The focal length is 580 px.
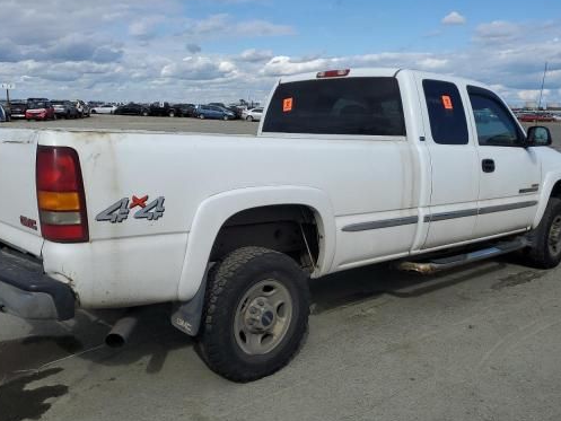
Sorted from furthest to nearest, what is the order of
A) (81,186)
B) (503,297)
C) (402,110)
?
(503,297), (402,110), (81,186)

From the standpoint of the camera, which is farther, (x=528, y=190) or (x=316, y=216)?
(x=528, y=190)

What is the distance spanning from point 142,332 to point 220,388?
3.62 feet

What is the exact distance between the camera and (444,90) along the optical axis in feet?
15.7

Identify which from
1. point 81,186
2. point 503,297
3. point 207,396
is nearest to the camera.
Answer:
point 81,186

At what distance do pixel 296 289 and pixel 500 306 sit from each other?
2.30 metres

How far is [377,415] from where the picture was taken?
3.19 metres

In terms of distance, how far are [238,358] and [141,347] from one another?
1.00 m

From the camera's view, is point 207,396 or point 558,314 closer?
point 207,396

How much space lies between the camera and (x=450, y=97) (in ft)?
15.8

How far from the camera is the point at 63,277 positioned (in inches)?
112

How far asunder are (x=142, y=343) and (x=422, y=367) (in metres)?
1.97

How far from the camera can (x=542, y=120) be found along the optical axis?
6370 centimetres

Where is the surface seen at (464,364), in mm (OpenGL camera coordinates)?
(1236, -1031, -3844)

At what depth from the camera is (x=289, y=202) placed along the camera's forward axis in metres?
3.52

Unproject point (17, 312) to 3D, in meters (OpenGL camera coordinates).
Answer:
(-1.30, -0.50, -2.87)

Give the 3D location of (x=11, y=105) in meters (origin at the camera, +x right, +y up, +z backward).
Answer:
(-18.89, 7.38, -41.07)

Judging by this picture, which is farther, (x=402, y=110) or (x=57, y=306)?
(x=402, y=110)

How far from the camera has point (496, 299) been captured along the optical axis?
5.22 m

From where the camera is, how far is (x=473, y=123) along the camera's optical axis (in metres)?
4.97

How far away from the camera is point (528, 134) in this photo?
18.0ft

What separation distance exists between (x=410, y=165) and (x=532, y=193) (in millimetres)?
2109

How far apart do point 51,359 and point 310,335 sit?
5.96 feet
